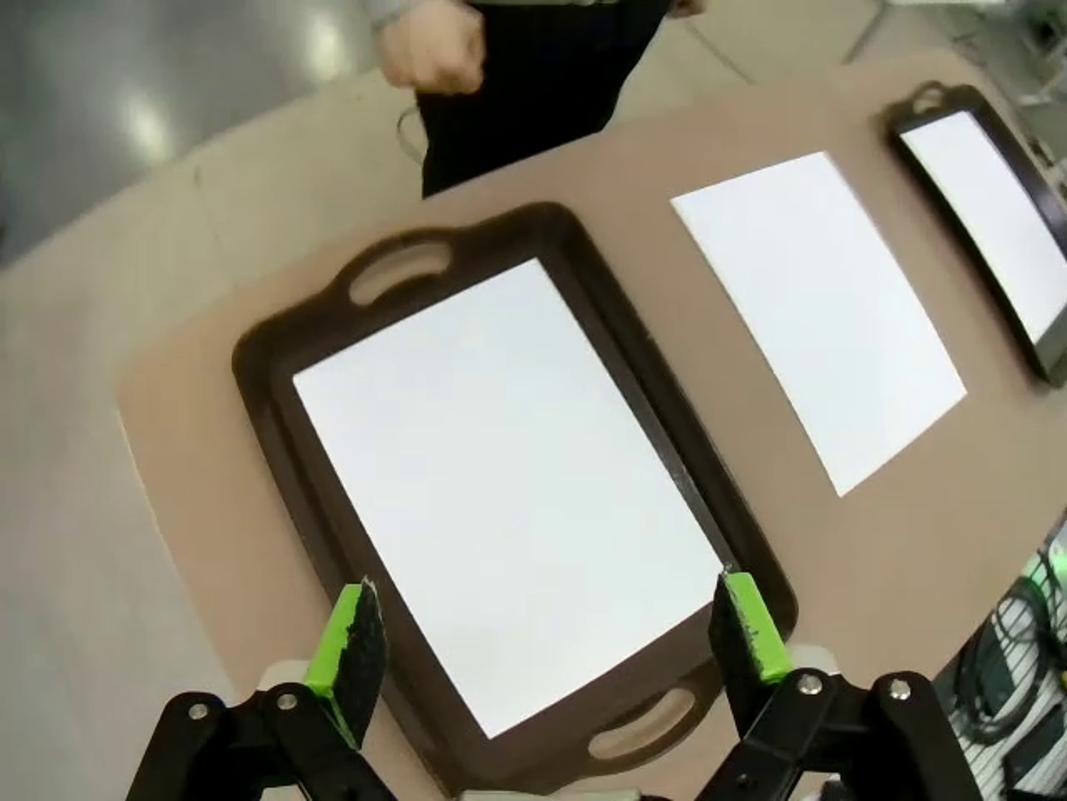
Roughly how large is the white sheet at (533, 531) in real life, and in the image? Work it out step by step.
True span ≈ 29.9 cm
Endpoints: (409, 319), (612, 666)
Span in the image = sqrt((612 - 409)^2 + (666 - 319)^2) = 402 px
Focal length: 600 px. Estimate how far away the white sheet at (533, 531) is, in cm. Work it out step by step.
Depth = focal length * true span / span in the image = 600 * 29.9 / 402 = 44.6 cm
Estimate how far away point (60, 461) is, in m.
1.221
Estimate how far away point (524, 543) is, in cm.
41.8
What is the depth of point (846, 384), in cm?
48.5
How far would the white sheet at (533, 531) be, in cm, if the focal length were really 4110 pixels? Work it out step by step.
Depth = focal length * true span / span in the image = 4110 * 29.9 / 402 = 305.7 cm
